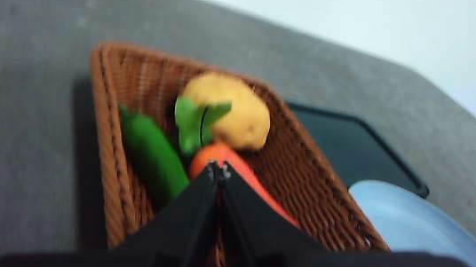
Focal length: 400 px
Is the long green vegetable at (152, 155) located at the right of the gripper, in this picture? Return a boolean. False
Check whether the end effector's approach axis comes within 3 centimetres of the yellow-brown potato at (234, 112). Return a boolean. False
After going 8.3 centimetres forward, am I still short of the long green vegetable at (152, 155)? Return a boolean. True
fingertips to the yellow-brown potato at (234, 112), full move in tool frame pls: 1.3 centimetres to the right, 6.2 centimetres down, 19.8 centimetres forward
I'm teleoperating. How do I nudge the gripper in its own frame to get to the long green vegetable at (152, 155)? 4.7 centimetres to the left, 7.0 centimetres down, 13.7 centimetres forward
